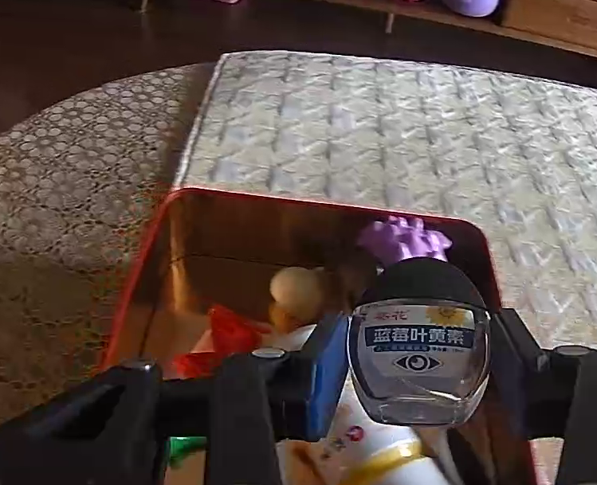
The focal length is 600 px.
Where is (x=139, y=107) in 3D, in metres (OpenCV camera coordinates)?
(-0.146, -0.116, 0.514)

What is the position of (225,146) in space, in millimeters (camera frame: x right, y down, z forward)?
(-58, -74, 466)

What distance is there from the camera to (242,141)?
1.549ft

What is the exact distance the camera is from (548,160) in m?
0.495

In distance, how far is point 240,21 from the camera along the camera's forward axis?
177.2cm

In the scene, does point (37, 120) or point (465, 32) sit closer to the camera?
point (37, 120)

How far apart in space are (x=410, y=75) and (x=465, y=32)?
4.516 ft

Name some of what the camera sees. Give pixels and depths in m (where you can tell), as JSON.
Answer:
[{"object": "red tin", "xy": [240, 248], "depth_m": 0.360}, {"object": "small clear bottle", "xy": [418, 353]}]

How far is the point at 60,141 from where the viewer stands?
0.468 m

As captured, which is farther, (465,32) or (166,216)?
(465,32)

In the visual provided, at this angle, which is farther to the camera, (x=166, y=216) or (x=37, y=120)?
(x=37, y=120)

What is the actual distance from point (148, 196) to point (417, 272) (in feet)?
0.988

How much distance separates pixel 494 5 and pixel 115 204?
1.456 m

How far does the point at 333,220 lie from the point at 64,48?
152.5 cm

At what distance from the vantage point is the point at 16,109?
4.442 feet

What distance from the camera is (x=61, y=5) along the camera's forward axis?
1767 millimetres

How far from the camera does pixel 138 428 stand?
0.081 m

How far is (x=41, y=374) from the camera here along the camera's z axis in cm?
31.1
